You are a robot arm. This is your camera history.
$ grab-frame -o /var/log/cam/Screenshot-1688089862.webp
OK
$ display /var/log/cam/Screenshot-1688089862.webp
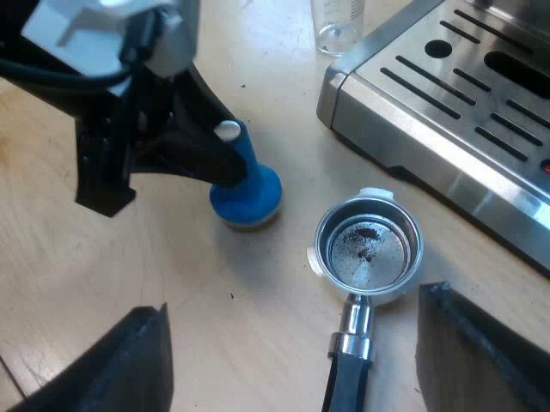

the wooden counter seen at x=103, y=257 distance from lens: 38 centimetres
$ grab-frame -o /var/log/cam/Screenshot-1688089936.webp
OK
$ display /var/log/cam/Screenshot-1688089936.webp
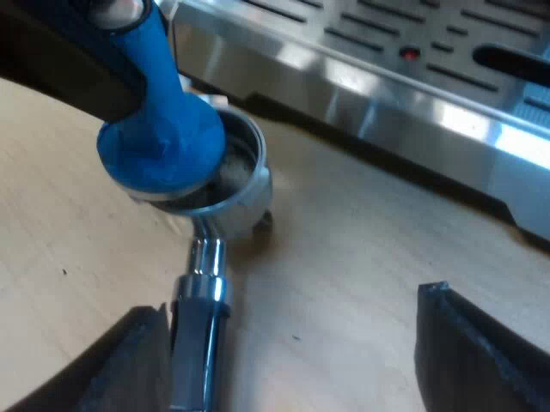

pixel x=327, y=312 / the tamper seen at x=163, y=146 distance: 11 centimetres
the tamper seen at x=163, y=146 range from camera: 20 centimetres
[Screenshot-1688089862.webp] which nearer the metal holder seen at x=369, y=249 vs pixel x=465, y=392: pixel x=465, y=392
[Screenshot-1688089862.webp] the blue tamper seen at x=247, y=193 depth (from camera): 35 centimetres
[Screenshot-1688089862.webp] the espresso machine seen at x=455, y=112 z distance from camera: 34 centimetres
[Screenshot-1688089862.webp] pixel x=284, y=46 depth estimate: 47 centimetres
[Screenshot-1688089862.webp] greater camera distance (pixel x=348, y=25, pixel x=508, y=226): pixel x=348, y=25
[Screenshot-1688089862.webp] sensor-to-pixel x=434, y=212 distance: 37 centimetres
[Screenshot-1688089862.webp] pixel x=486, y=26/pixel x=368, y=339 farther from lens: pixel x=486, y=26
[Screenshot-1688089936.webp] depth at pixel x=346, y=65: 27 centimetres
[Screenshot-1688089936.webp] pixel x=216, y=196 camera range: 23 centimetres
